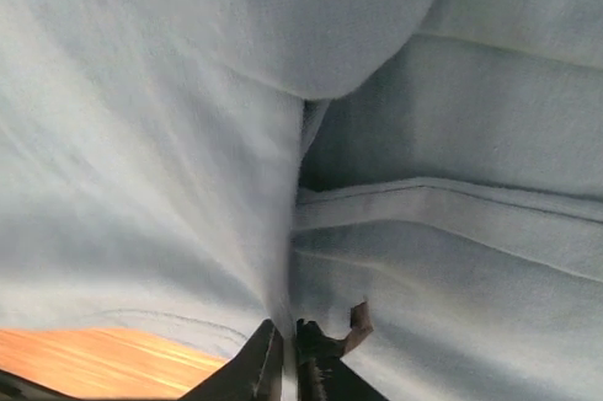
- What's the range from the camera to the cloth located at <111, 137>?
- Approx. 14.7 centimeters
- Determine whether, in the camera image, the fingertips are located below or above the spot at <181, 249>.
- Below
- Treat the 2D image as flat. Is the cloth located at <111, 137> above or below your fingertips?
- Above
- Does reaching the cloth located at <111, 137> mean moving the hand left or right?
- Left
